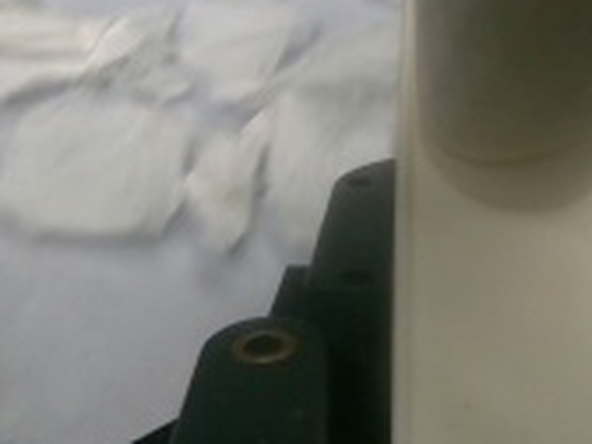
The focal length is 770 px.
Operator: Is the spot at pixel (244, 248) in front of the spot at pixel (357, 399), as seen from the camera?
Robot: no
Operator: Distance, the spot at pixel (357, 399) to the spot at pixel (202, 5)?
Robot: 21.9 cm
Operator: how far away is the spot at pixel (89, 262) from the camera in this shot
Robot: 22.2 cm
